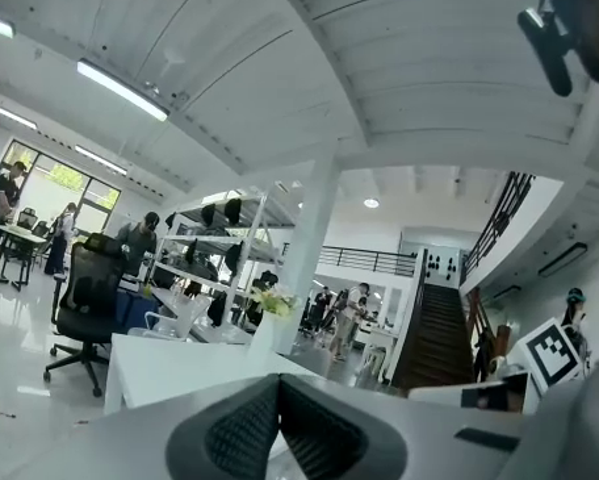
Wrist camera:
[request] Depth-wise, the point at (386, 299) or the point at (415, 190): which comes first?
[reply] the point at (386, 299)
[request] How far does the point at (227, 97) lie from the point of view of this shot? Roughly is fine.
[reply] 1.9 m
[request] Give the depth of the point at (172, 134) relative to the camera. Roughly is fine.
[reply] 2.5 m
[request] How far is the point at (227, 97) located from the point at (305, 270)? Roughly is fine.
[reply] 2.0 m
[request] Let me know the depth of the point at (138, 299). Roughly is fine.
[reply] 1.2 m
[request] What's the range from the camera to the point at (305, 270)? Roughly is fine.
[reply] 1.7 m
[request] Find the depth of the point at (243, 230). Roughly is fine.
[reply] 2.5 m
